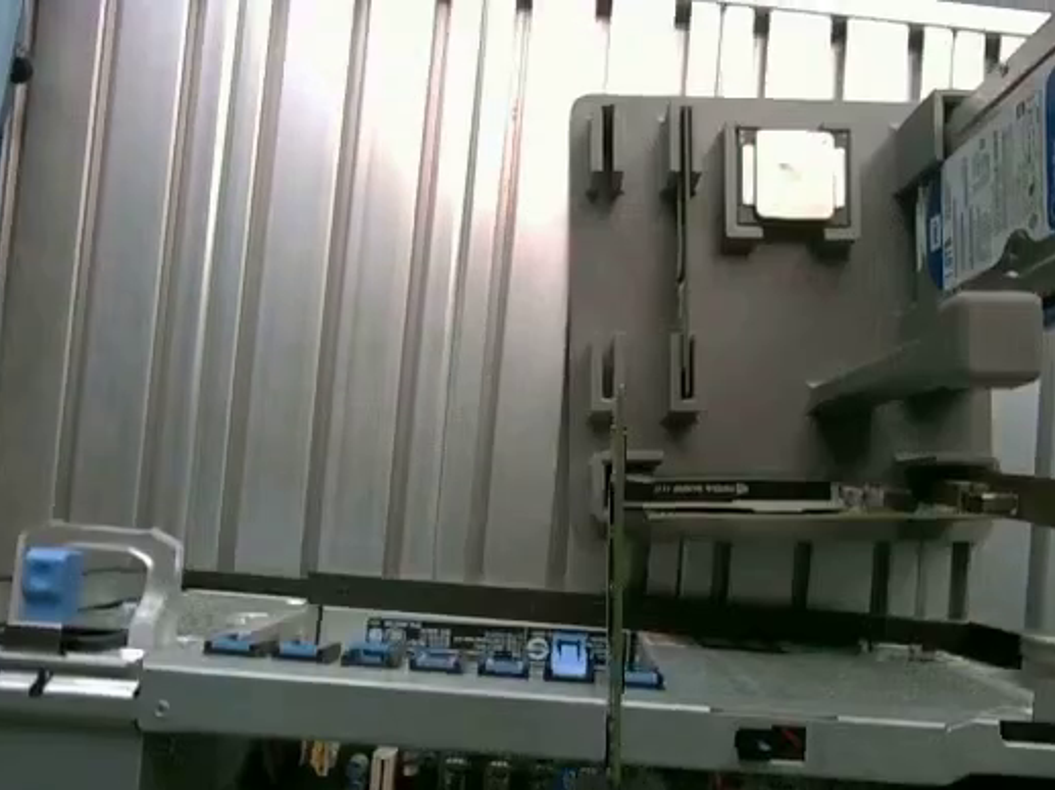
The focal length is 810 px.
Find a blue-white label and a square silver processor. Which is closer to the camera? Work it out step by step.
Blue-white label: pixel (1000, 184), depth ≈ 31.6 cm
Square silver processor: pixel (796, 162), depth ≈ 37.8 cm
Depths: 31.6 < 37.8
Closer: blue-white label
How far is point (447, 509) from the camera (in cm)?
38.5
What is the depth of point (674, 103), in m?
0.365
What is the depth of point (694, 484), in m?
0.313
